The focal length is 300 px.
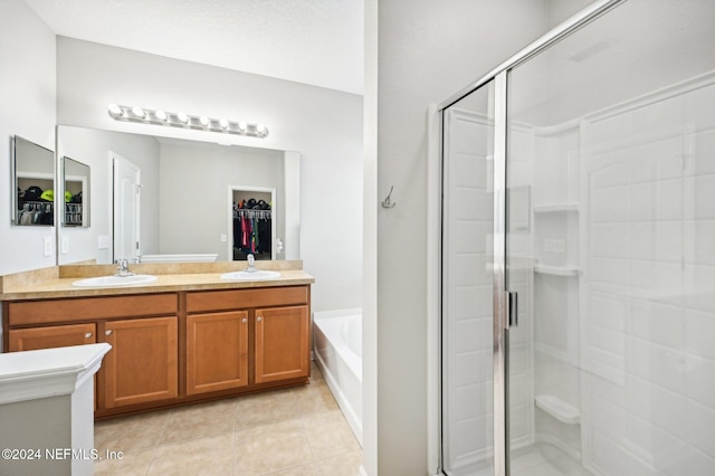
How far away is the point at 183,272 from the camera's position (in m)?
2.55

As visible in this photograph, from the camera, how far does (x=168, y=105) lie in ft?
8.34

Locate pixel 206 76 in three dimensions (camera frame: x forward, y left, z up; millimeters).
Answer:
(2623, 1314, 1401)

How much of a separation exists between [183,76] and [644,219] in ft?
10.5

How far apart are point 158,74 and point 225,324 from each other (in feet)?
6.97

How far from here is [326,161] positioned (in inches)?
120

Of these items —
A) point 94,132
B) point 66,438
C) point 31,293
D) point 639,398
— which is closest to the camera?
point 66,438

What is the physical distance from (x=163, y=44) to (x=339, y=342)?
2705mm

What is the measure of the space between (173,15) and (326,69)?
1160mm

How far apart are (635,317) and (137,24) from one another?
130 inches

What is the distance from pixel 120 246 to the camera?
2.40 meters

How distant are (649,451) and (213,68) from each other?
361 centimetres

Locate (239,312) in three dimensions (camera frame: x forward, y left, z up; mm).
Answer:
(2219, 865, -545)

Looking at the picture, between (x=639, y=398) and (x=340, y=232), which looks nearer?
(x=639, y=398)

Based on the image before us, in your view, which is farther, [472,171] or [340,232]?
[340,232]

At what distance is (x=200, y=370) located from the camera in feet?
7.00

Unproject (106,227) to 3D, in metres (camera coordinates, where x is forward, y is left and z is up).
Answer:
(2.37, 1.97, 0.08)

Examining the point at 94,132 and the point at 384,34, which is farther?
the point at 94,132

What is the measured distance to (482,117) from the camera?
4.27 feet

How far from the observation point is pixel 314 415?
6.77 feet

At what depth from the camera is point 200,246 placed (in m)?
2.62

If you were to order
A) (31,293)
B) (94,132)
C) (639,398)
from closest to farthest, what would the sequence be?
(639,398) → (31,293) → (94,132)

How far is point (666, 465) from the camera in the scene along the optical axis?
1123 mm
